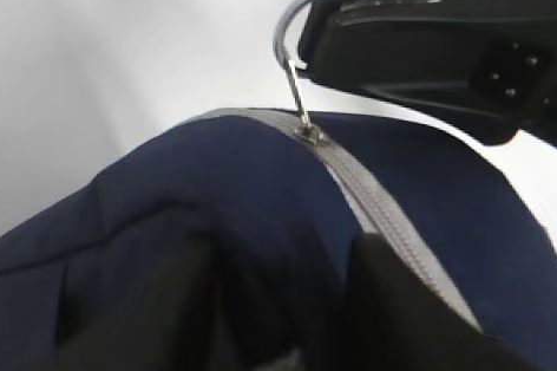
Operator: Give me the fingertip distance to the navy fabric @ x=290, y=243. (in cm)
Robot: about 1.7 centimeters
